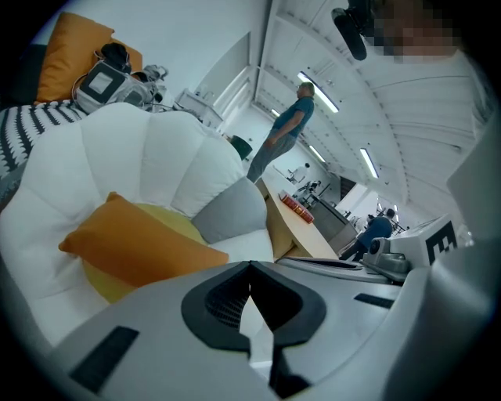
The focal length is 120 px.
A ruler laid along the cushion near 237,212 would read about 0.31 m.
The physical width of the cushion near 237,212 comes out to 0.19 m.
